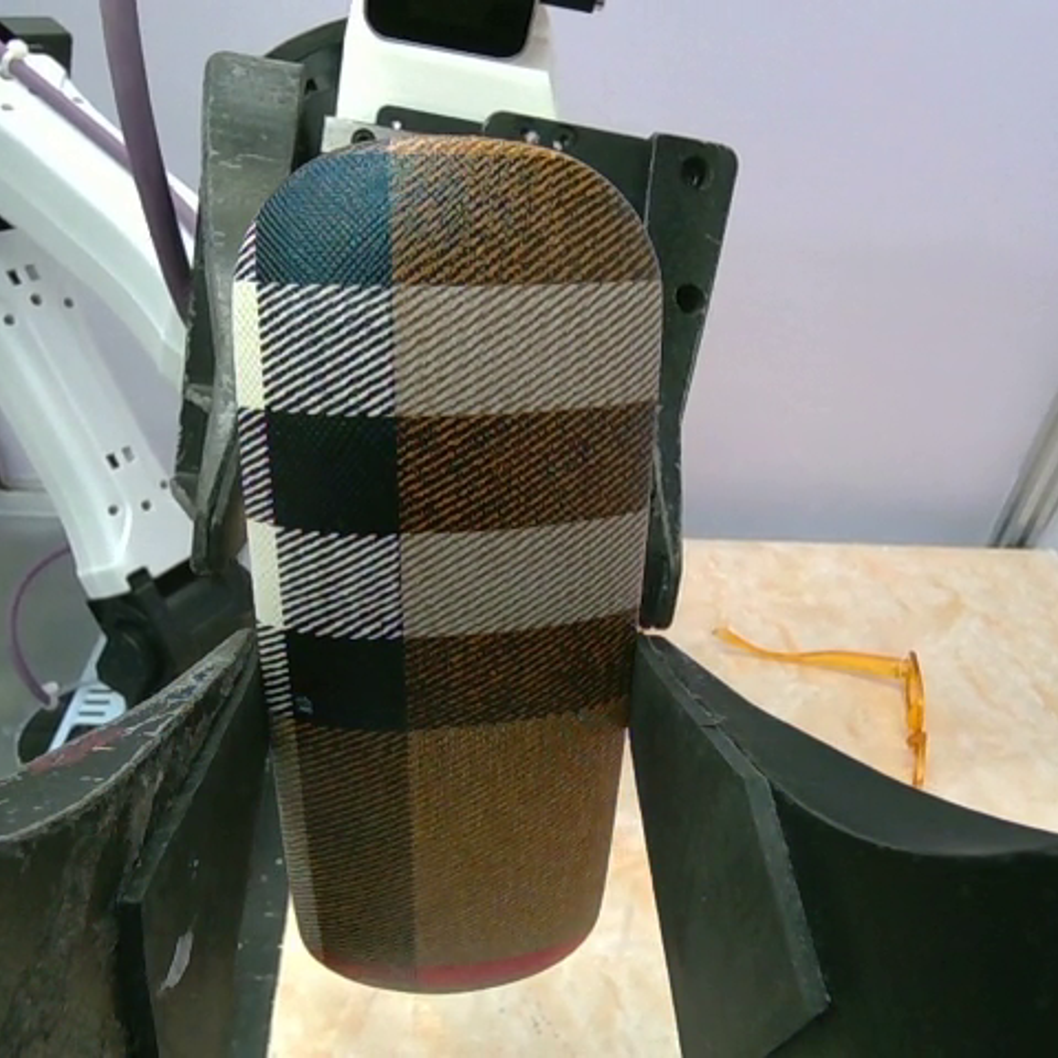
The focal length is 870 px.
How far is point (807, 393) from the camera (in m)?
0.81
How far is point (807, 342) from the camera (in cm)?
78.3
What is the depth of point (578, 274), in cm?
11.3
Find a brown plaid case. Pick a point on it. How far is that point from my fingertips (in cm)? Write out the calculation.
Where the fingertips would meet: pixel (463, 653), depth ≈ 14.9 cm
Brown plaid case: pixel (448, 298), depth ≈ 10.9 cm
Ahead = object depth - fingertip depth = 10.9 - 14.9 = -4.0 cm
Right of the fingertips ≈ -0.1 cm
Down from the fingertips ≈ -5.0 cm
Straight-line distance = sqrt(ahead^2 + right^2 + down^2) = sqrt((-4.0)^2 + (-0.1)^2 + (-5.0)^2) = 6.4 cm
